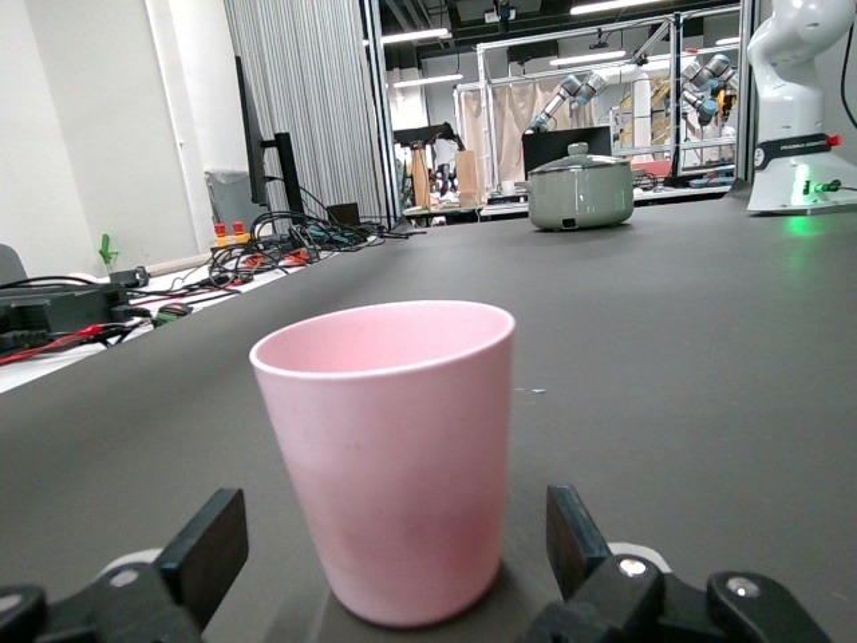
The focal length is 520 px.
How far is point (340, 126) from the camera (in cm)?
291.0
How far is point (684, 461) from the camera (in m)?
0.215
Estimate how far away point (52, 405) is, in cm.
38.7
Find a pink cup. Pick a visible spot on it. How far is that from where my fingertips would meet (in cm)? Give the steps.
Where the fingertips would meet: at (400, 523), depth ≈ 16.4 cm
Pink cup: at (388, 395), depth ≈ 11.9 cm
Forward = object depth - fingertip depth = 11.9 - 16.4 = -4.5 cm
Right of the fingertips ≈ 0.0 cm
Down from the fingertips ≈ -4.7 cm
Total distance = sqrt(forward^2 + right^2 + down^2) = sqrt((-4.5)^2 + 0.0^2 + (-4.7)^2) = 6.5 cm
